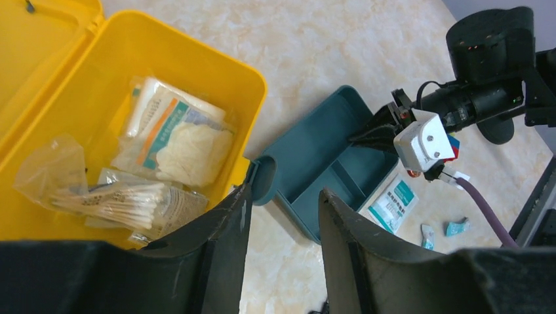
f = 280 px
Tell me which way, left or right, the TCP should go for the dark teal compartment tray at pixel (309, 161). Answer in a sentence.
To line up with the dark teal compartment tray at pixel (309, 161), the gripper must shift right.
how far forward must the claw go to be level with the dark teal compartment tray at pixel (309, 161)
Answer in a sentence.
Moving straight along its axis, the tool tip reaches the level of the dark teal compartment tray at pixel (309, 161) after 7.5 inches.
